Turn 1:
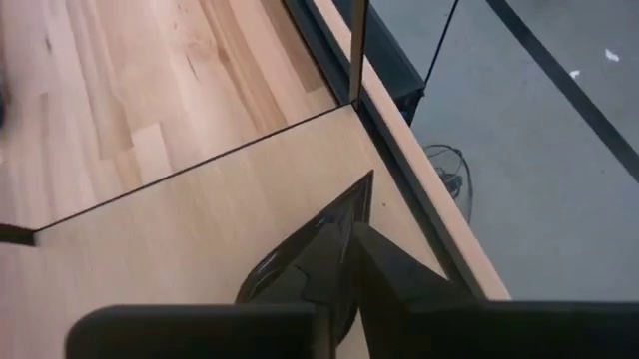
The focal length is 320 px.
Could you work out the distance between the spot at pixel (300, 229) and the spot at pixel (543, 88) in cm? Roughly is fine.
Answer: 138 centimeters
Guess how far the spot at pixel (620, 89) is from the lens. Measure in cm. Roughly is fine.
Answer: 117 centimeters
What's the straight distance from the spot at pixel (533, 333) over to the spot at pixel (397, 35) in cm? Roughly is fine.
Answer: 142 centimeters
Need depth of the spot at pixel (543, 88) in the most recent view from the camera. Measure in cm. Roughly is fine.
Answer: 119 centimeters
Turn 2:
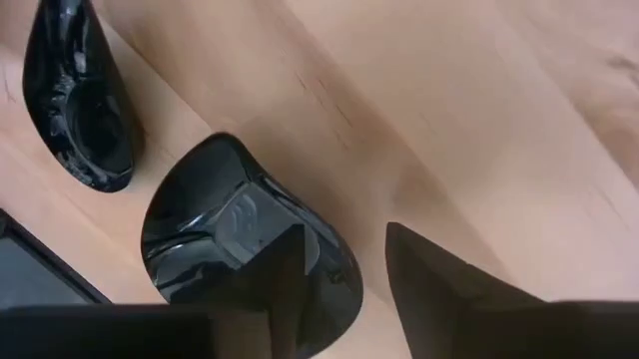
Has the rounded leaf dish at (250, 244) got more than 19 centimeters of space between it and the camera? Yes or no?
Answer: No
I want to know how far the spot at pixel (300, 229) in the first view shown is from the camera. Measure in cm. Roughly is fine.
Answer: 16 centimeters
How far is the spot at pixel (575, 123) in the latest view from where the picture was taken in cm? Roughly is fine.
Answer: 9 centimeters
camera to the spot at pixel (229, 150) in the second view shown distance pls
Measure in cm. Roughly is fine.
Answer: 10 centimeters
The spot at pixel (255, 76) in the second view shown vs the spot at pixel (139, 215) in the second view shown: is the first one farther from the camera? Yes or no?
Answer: No
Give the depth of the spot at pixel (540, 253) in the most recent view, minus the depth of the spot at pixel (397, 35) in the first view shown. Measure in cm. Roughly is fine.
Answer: -118 centimeters
